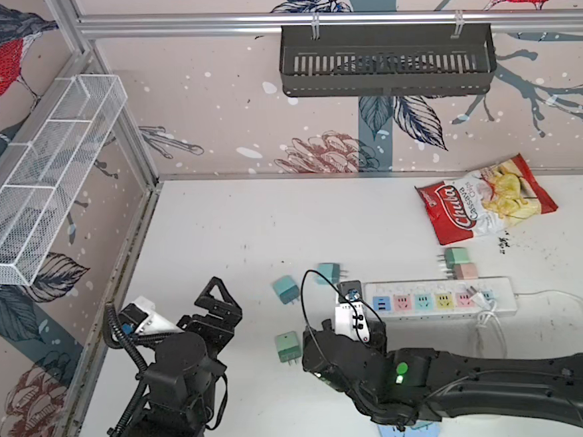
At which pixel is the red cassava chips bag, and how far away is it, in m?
(489, 199), 1.105 m
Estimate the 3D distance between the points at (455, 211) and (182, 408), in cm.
74.7
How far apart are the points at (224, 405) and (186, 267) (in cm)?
47.8
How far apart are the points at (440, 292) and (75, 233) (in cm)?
75.1
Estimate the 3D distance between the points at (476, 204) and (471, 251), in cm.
11.3
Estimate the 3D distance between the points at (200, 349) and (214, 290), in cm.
16.9
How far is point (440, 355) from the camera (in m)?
0.57
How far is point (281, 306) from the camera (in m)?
1.00
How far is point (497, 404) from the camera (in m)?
0.50
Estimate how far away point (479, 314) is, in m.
0.94
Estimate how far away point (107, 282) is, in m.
1.10
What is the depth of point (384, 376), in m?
0.61
